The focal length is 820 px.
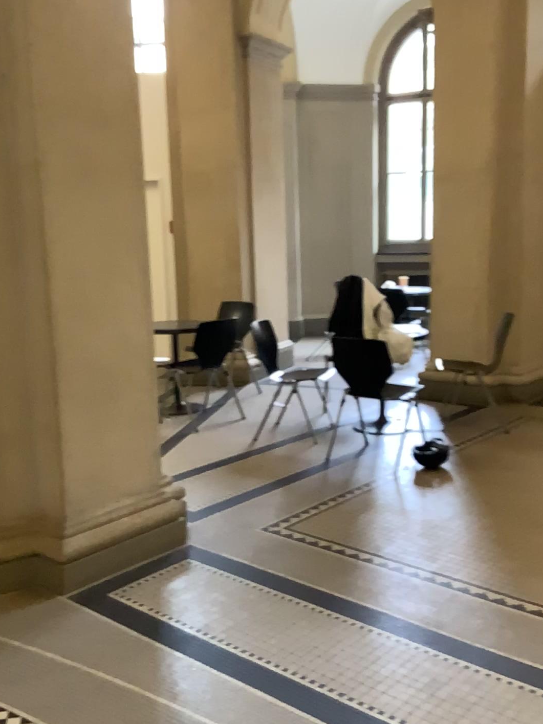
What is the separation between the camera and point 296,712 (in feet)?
8.47

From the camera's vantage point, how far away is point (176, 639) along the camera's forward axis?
3.06 meters

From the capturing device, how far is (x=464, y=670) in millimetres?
2775

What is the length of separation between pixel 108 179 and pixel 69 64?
1.58ft

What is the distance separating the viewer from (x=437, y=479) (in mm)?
4750

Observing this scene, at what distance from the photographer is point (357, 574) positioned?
357 centimetres

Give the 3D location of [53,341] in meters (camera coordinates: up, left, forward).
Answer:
(0.09, 0.91, 3.49)

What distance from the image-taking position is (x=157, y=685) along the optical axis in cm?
276

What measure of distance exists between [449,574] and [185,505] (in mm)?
1582

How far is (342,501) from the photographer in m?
4.49

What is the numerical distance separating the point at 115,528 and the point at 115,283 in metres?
1.10

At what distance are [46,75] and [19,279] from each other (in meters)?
0.83

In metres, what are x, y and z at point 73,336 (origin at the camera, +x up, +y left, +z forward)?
(0.11, 0.84, 3.52)

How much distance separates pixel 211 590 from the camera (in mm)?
3470

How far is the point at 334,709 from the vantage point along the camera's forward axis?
2.59 m

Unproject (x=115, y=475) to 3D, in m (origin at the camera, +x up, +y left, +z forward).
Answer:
(-0.52, 0.71, 3.76)
